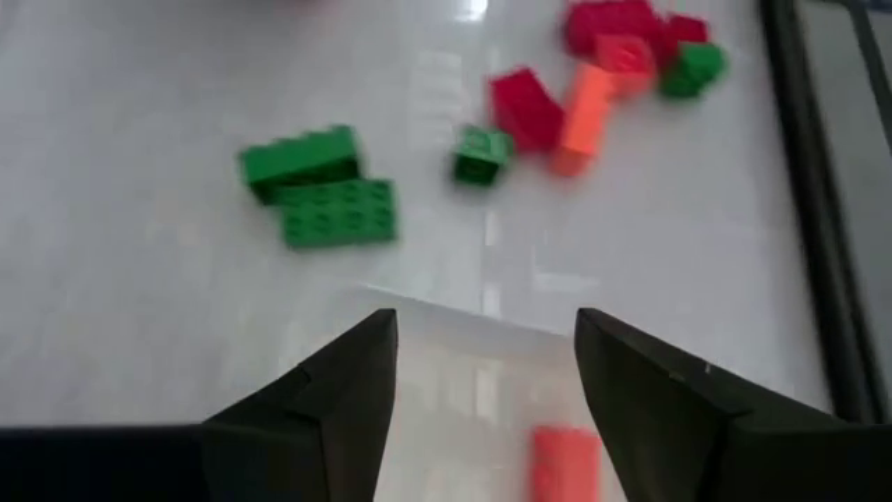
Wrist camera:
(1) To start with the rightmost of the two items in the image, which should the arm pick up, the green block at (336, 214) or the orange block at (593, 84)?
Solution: the orange block
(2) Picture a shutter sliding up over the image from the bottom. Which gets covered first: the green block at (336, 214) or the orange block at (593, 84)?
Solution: the green block
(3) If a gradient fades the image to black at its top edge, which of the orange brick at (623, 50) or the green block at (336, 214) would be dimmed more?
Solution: the orange brick
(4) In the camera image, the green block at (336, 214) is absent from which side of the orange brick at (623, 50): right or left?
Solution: right
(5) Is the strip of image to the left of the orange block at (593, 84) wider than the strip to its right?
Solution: yes
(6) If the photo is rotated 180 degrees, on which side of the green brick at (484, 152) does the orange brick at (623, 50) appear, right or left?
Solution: left
